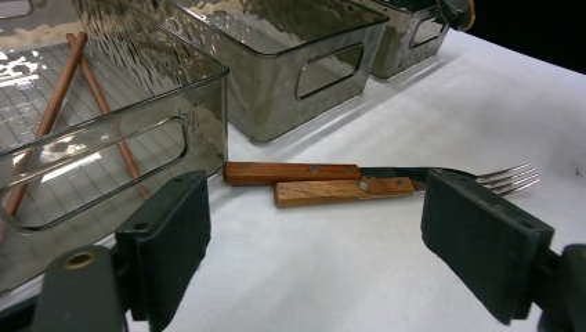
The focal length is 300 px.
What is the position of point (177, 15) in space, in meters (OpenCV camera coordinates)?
(-0.091, -0.118, 0.234)

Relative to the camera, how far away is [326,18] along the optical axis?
0.316 m

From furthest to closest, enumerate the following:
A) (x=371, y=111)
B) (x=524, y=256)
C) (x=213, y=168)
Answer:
(x=371, y=111)
(x=213, y=168)
(x=524, y=256)

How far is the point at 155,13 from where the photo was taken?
10.16 inches

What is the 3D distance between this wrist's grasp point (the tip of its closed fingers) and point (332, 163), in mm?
127

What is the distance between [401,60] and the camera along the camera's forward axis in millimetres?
340

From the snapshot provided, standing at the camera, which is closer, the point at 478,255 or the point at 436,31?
the point at 478,255

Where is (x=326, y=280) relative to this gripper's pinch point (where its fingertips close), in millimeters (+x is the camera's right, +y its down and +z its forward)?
(10, 57, 56)

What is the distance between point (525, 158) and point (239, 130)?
0.859ft

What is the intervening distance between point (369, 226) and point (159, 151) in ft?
0.500

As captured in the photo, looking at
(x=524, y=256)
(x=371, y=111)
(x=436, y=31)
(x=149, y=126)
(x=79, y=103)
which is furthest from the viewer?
(x=436, y=31)

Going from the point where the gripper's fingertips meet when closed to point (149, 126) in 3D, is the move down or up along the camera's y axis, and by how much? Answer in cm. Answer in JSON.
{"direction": "up", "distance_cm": 2.7}

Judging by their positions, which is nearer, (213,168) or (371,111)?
(213,168)

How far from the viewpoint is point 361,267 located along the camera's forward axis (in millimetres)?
178

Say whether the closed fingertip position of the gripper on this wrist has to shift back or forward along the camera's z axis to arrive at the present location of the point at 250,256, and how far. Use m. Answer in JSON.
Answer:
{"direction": "forward", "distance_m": 0.061}

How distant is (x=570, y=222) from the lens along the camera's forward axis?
22.4cm

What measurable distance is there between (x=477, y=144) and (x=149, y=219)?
0.298m

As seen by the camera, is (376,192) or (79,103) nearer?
(376,192)

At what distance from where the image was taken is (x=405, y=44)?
12.71 inches

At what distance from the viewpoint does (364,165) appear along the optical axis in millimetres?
242

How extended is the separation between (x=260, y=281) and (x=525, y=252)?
0.424 ft

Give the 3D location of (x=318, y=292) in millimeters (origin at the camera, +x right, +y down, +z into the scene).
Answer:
(14, 69, 164)

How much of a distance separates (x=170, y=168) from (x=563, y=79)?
52.1cm

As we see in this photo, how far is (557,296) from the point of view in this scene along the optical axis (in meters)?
0.060

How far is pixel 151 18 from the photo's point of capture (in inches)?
8.05

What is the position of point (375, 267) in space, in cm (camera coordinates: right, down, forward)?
(4.9, 6.0, 17.9)

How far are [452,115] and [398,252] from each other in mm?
192
